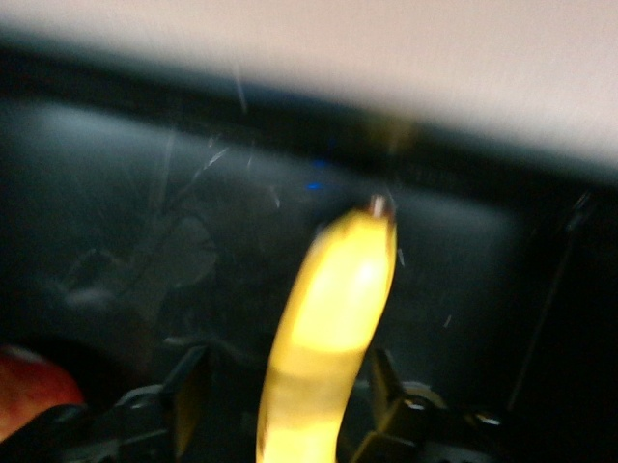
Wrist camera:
Query: Which way is the apple near (x=30, y=395) from the hand, and how far along each of the hand's axes?
[A] right 107 millimeters, then down 4 millimeters, then back 10 millimeters [B] left 107 millimeters, then down 4 millimeters, then back 10 millimeters
Result: B
Query: Tell me whether the banana near (x=333, y=339) is above or below the gripper axis in the wrist view, and how far.
[A] down 29 millimeters [B] up 29 millimeters
Result: B
Query: gripper has to go left to reach the banana near (x=333, y=339)?
[A] No [B] Yes
Result: A
